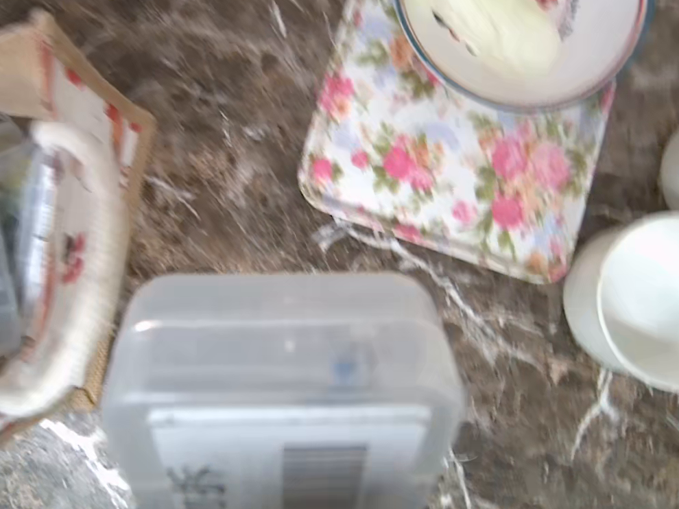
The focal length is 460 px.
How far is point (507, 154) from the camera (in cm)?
36.5
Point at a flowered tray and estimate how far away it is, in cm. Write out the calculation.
Location: (464, 177)
Edge pixels: (328, 71), (596, 160)
Apparent span = √((596 − 328)² + (160 − 71)²) = 282 px
Physical span ≈ 21.6 cm
Depth = focal length × physical span ÷ apparent span = 460 × 21.6 ÷ 282 = 35.2 cm
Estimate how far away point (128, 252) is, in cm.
36.4
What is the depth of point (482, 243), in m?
0.360
